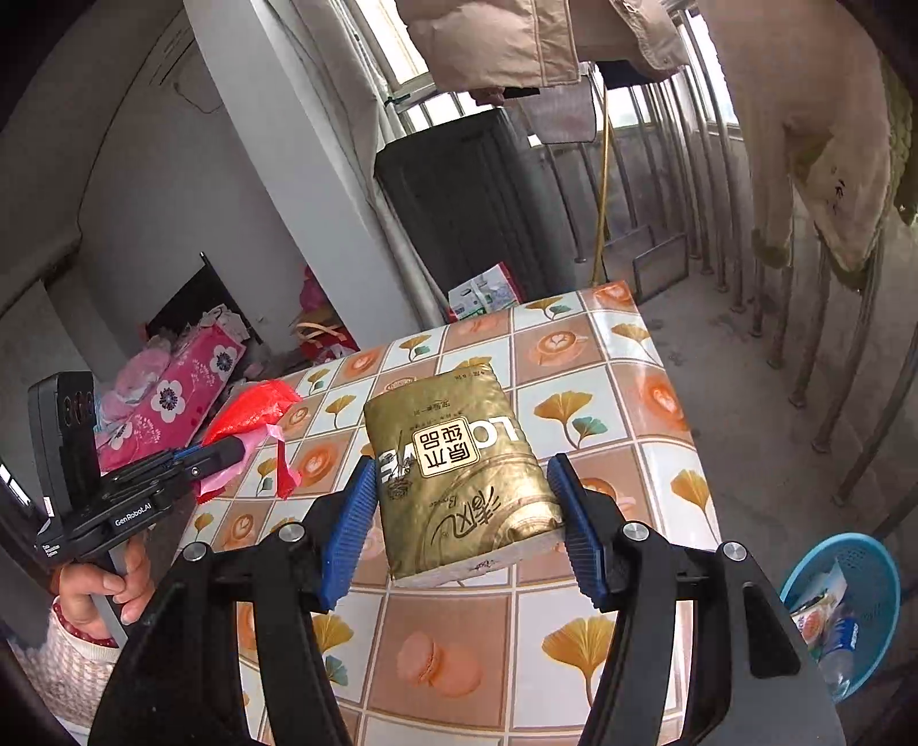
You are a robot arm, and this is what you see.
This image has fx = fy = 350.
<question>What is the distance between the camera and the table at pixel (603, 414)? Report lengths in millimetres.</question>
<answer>Roughly 274 mm from the viewpoint.</answer>
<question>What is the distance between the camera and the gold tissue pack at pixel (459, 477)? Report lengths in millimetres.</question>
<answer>Roughly 101 mm from the viewpoint.</answer>
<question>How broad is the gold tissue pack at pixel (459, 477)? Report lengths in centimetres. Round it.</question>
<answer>Something like 5 cm.</answer>
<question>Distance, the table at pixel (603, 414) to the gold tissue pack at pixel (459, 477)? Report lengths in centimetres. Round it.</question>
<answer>I'd say 21 cm.</answer>
